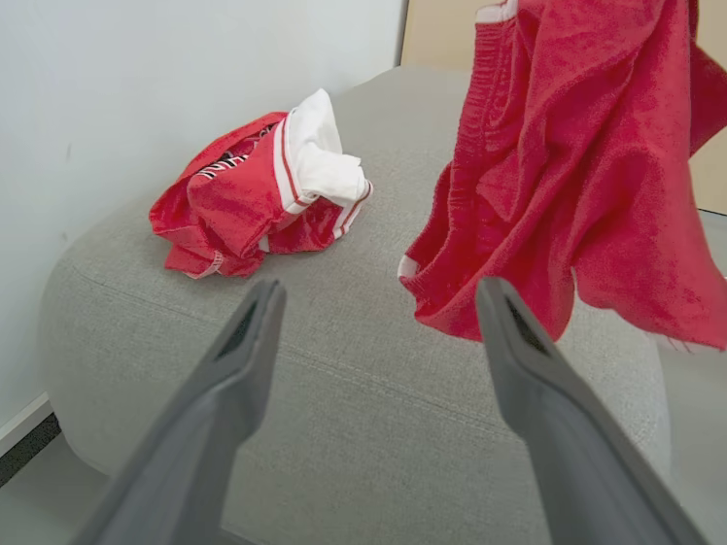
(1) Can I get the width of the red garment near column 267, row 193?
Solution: 6 inches
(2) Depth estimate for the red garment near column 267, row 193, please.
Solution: 15 inches
